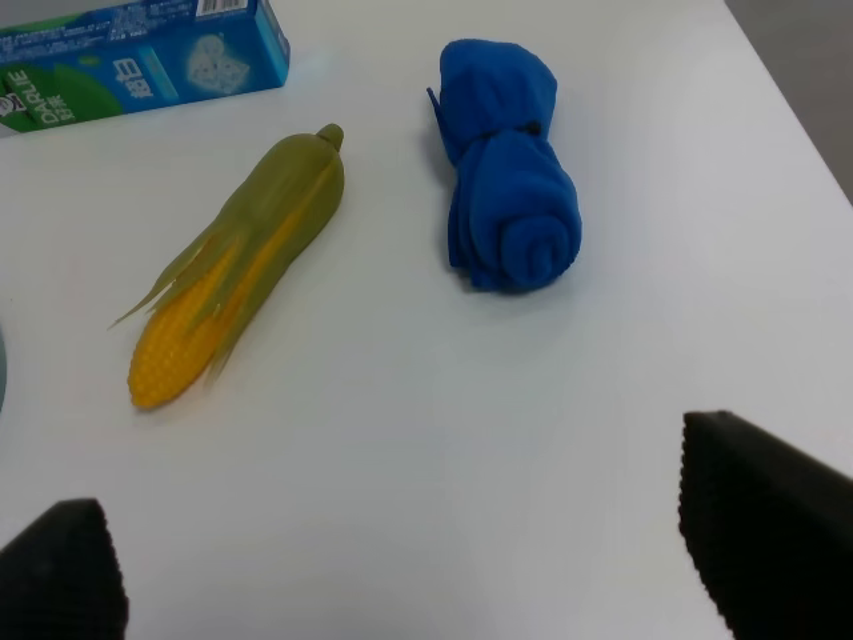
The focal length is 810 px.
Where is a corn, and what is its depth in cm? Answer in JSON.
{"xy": [241, 267], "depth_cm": 40.8}
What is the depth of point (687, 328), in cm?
39.9
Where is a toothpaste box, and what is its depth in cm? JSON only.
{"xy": [140, 60], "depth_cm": 50.4}
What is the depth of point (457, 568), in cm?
34.0
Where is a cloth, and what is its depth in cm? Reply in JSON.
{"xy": [509, 166], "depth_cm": 40.0}
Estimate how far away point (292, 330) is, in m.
0.43
